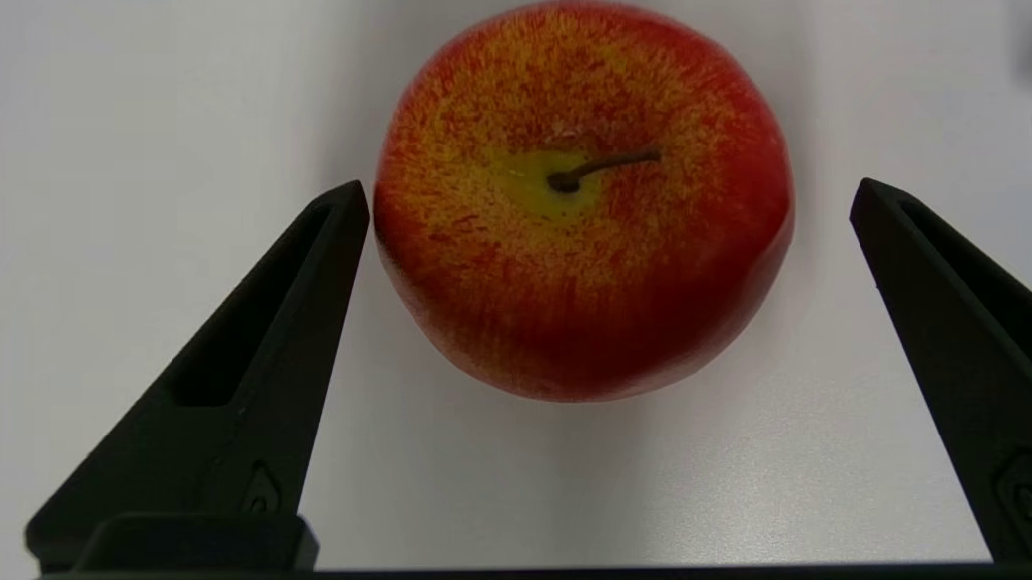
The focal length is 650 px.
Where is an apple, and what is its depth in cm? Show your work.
Pixel: (584, 204)
Edges: (391, 119), (770, 284)
Size in pixels = sqrt((770 - 391)^2 + (284 - 119)^2) = 413 px
Real size ≈ 7.3 cm
Depth = focal length * real size / size in pixels = 650 * 7.3 / 413 = 11.5 cm
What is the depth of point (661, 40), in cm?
11.0
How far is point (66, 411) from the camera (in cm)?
17.3
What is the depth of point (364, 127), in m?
0.180
